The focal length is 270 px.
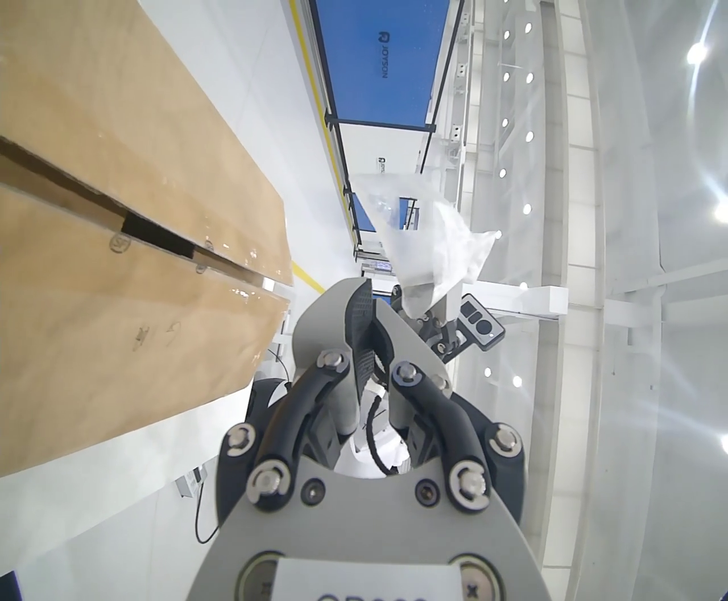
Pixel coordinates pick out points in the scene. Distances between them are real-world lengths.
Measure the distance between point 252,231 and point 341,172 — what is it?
3805 millimetres

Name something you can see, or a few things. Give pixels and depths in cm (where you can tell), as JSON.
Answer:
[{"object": "bag", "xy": [437, 245]}, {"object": "box", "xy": [114, 240], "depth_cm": 11.5}]

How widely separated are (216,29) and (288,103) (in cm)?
82.8

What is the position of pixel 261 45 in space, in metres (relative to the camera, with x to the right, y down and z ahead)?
(-0.634, -1.458, 1.462)

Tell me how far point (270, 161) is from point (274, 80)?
0.488 metres

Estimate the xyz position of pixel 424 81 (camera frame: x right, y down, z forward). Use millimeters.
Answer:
(433, -1819, 2183)

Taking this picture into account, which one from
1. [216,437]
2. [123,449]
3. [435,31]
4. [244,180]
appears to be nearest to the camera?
[244,180]

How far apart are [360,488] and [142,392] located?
0.168 metres

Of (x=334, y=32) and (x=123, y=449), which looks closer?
(x=123, y=449)

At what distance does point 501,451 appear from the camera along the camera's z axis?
7.5cm

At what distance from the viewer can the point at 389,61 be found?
206.1 cm

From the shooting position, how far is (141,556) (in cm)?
105.5

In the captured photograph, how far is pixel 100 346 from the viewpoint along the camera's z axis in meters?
0.123

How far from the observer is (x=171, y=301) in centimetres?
16.2

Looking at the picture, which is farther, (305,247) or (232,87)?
(305,247)

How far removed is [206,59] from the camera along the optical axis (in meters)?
1.104

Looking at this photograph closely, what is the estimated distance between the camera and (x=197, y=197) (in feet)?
0.554

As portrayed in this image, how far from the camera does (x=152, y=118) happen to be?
13.4 centimetres
